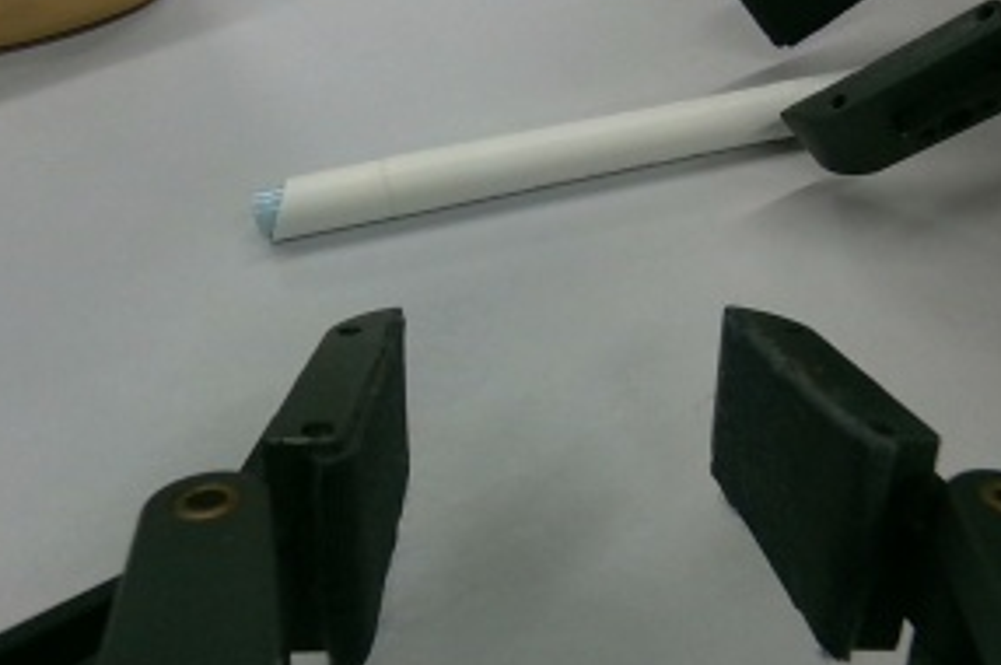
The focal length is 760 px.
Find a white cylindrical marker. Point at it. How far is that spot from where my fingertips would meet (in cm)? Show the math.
Where the fingertips would meet: at (568, 359), depth ≈ 11.2 cm
White cylindrical marker: at (348, 197), depth ≈ 16.3 cm
Forward = object depth - fingertip depth = 16.3 - 11.2 = 5.1 cm
Right of the fingertips ≈ -4.2 cm
Down from the fingertips ≈ -3.2 cm
Distance = √(forward² + right² + down²) = √(5.1² + (-4.2)² + (-3.2)²) = 7.3 cm
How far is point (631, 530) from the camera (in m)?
0.126
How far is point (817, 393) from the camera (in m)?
0.071
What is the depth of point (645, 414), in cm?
13.8
